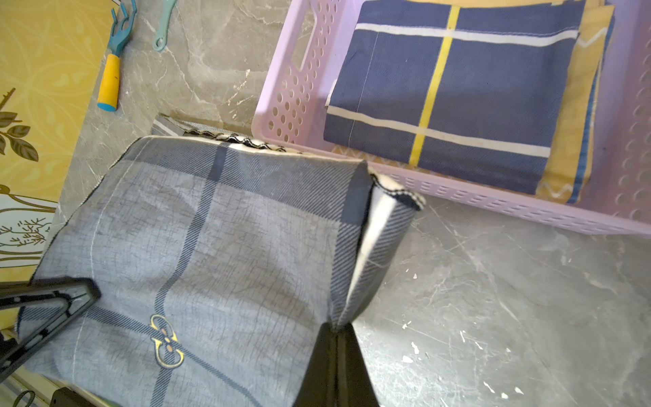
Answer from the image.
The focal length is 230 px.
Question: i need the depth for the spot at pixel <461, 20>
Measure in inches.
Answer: About 9.7 inches.

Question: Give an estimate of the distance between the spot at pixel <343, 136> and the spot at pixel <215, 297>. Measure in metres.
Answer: About 0.183 metres.

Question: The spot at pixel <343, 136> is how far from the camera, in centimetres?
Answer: About 24.6 centimetres.

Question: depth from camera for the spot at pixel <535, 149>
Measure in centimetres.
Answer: About 19.3 centimetres.

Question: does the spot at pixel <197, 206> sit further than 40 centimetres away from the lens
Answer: No.

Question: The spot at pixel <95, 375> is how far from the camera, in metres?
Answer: About 0.160 metres.

